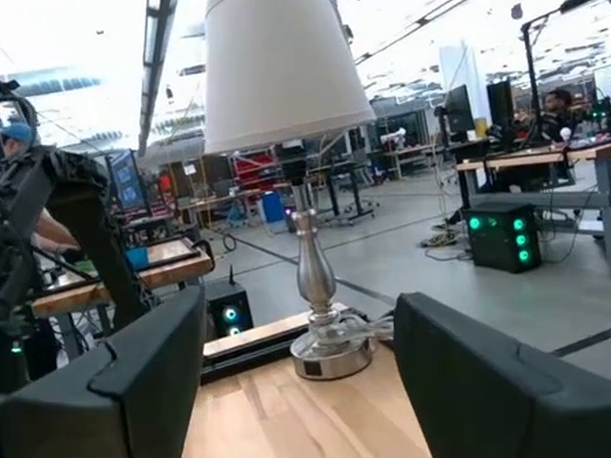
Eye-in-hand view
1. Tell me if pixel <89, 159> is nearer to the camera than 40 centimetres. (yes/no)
No.
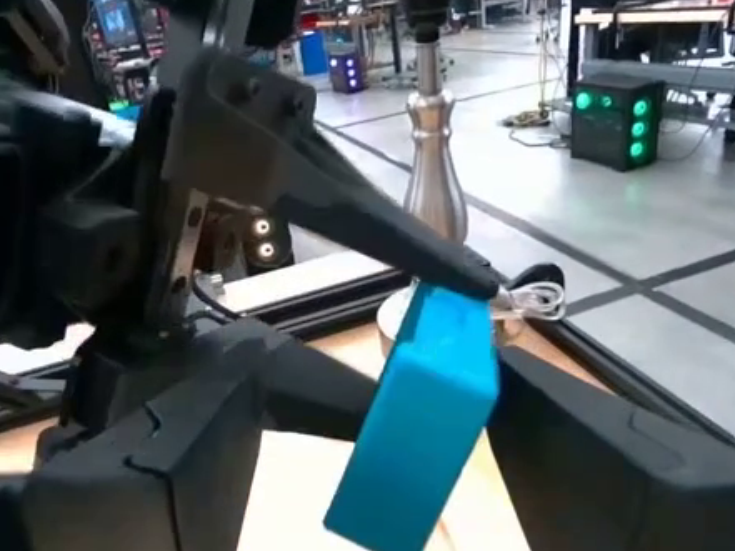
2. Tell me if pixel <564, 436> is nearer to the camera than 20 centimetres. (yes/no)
Yes.
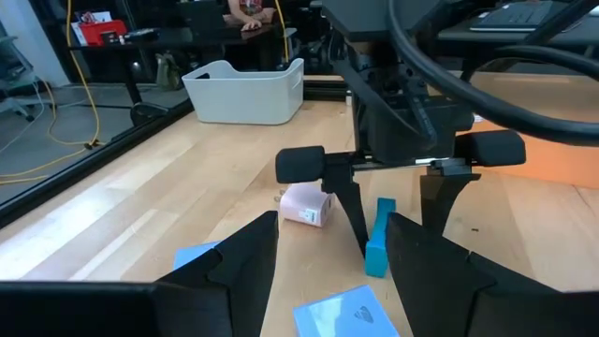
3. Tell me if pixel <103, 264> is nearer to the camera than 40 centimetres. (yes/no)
Yes.
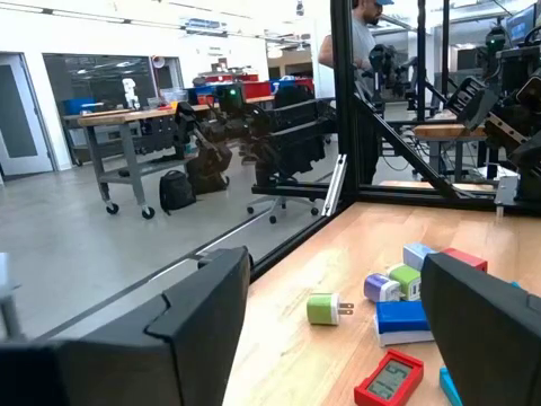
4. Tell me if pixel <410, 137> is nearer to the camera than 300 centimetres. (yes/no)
Yes.
